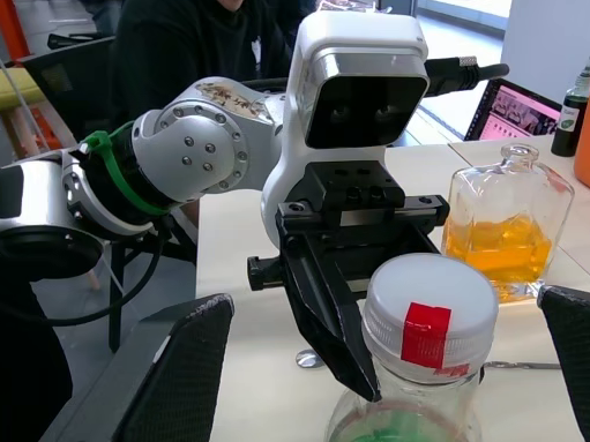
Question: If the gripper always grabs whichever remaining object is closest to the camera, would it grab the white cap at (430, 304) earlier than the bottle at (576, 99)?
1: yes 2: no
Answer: 1

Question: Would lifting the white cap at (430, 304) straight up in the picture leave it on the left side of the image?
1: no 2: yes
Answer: 1

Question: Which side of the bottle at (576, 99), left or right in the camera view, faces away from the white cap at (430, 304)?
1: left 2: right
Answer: 2

